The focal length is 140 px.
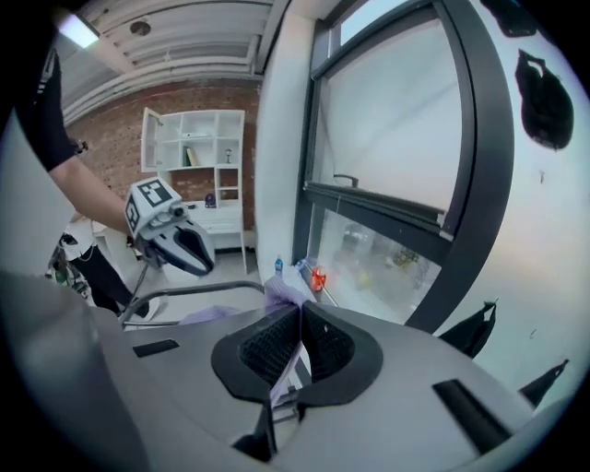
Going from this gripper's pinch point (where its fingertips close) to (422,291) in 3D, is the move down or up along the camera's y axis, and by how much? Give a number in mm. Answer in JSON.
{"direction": "down", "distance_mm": 114}

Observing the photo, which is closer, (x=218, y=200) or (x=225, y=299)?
(x=225, y=299)

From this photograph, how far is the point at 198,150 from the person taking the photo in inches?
49.43

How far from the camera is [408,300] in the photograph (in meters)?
0.36

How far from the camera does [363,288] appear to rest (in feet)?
1.95

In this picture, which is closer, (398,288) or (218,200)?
(398,288)

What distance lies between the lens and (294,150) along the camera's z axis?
84.8 centimetres

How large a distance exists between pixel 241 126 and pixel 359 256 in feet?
5.76

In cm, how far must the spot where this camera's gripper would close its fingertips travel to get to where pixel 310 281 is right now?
91.4

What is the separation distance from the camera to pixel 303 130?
0.79 metres

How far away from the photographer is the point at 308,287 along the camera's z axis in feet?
3.27

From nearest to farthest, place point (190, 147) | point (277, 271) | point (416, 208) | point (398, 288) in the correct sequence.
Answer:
point (416, 208) < point (398, 288) < point (277, 271) < point (190, 147)

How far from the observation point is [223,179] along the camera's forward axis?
59.50 inches

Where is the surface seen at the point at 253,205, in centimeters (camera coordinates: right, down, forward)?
(-69.1, -42.4, 189.8)

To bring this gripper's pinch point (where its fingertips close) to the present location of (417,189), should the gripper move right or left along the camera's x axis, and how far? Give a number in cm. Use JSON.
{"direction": "right", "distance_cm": 31.9}

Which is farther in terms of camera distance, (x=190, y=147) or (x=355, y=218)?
(x=190, y=147)

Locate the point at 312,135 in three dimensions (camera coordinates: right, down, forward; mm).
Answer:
(60, -625, 769)

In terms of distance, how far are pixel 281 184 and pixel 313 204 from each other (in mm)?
268

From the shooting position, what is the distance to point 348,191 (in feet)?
1.73

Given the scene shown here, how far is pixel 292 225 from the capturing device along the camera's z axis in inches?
42.26

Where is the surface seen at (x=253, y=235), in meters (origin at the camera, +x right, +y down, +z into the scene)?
(-0.721, 0.010, 1.965)

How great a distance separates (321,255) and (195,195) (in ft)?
5.83

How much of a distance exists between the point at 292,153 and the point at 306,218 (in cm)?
47.7

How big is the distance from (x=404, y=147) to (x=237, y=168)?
1.65m

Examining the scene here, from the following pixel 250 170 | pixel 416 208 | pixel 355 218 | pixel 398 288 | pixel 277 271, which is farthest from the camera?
pixel 250 170

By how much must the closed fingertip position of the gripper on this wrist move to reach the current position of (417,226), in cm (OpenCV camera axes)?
(29.8, -7.5, 18.8)

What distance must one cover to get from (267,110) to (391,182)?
0.85 meters
